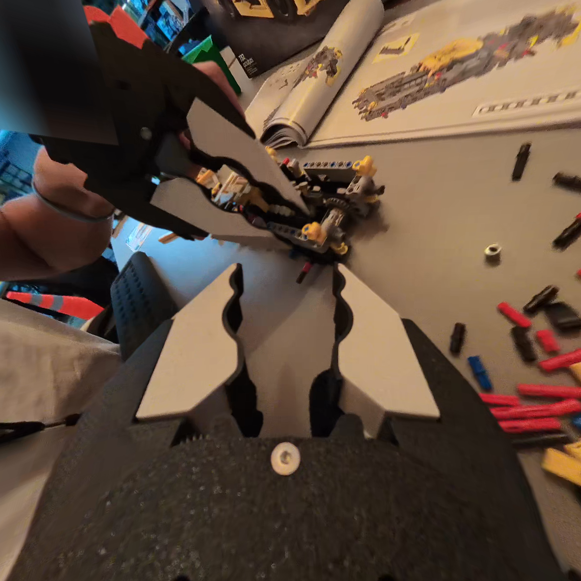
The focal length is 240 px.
Prompt: Estimate how far from the lens the spot at [378, 321] is.
Response: 91 millimeters.

Prompt: Looking at this photo, is the spot at [444, 308] or the spot at [100, 408] farther from where the picture was taken?
Response: The spot at [444, 308].

Prompt: How far is the spot at [378, 321] away from the spot at [375, 87]?
Response: 301 millimeters.

Prompt: With the spot at [159, 469] as zero, what's the depth of the spot at [375, 87]?
Response: 221 millimeters.

Prompt: Which one is less deep in the scene, the spot at [19, 423] or the spot at [577, 267]?
Response: The spot at [577, 267].

